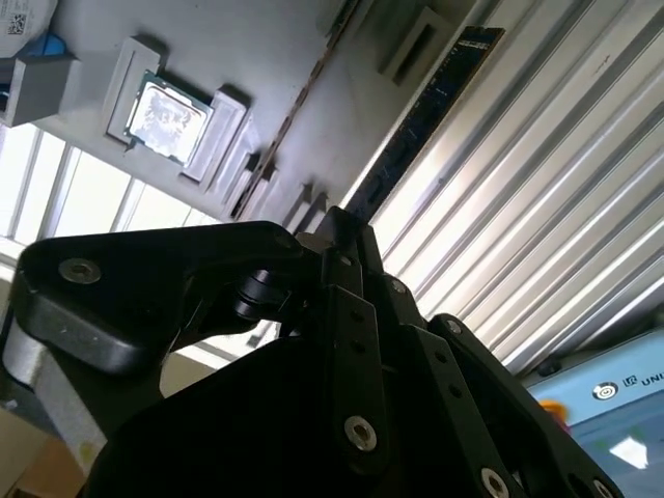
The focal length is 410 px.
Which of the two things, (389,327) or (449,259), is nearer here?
(389,327)

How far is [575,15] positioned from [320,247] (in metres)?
0.193

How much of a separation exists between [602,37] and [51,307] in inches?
10.50

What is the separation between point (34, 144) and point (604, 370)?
0.398m

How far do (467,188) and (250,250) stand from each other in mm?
188

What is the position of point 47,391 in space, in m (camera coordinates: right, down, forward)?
(-0.048, 0.024, 0.068)

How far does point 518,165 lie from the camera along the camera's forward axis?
0.246 metres

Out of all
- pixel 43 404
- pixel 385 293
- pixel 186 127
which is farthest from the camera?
pixel 186 127

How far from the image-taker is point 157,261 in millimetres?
83

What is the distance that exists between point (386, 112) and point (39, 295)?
7.60 inches

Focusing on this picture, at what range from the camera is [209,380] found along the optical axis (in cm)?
7.2

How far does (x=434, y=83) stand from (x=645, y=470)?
39.0cm

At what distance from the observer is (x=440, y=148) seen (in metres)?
0.241

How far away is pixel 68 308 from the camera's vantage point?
65 mm

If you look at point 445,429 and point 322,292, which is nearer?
point 445,429

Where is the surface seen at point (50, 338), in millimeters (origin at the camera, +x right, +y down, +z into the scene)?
(-46, 15, 67)

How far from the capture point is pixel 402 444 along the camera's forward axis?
0.235 ft

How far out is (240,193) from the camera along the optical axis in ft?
0.736

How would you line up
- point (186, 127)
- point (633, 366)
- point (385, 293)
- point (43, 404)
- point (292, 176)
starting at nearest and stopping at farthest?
point (43, 404)
point (385, 293)
point (186, 127)
point (292, 176)
point (633, 366)

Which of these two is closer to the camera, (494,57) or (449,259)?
(494,57)

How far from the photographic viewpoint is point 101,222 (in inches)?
10.35

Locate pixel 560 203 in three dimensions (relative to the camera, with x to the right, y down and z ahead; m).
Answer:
(0.146, -0.028, 0.259)

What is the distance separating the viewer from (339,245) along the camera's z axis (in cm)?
13.4
